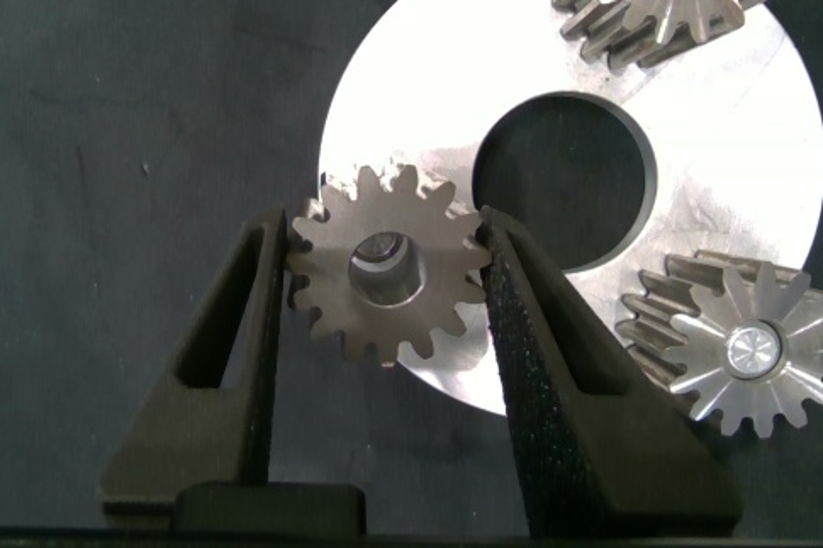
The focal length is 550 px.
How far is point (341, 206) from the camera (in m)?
0.11
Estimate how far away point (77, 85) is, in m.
0.17
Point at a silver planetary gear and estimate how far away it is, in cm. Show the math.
Location: (728, 329)
Opposite edges: (721, 411), (751, 259)
Span in pixels = √((751 − 721)² + (411 − 259)²) = 155 px
Actual span ≈ 3.7 cm
Distance from the camera = focal length × actual span ÷ span in pixels = 550 × 3.7 ÷ 155 = 13.1 cm
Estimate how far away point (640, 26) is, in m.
0.13
